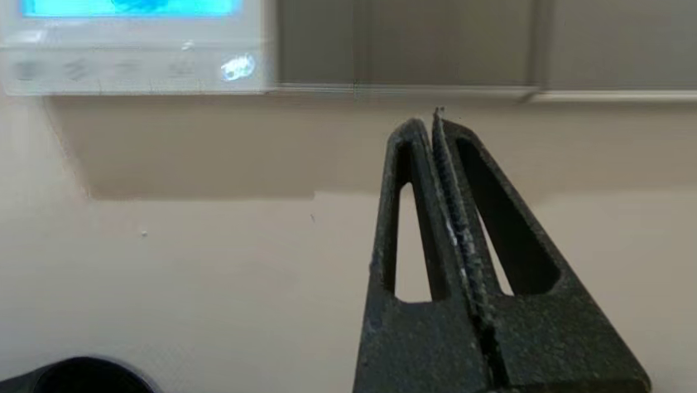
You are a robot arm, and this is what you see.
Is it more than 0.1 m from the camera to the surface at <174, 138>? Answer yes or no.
yes

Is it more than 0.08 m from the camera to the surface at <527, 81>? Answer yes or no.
yes

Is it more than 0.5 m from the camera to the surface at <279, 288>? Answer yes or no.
no

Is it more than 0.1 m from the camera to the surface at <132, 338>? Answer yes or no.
yes

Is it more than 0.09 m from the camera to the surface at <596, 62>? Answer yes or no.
yes

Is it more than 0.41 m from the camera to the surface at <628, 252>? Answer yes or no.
no

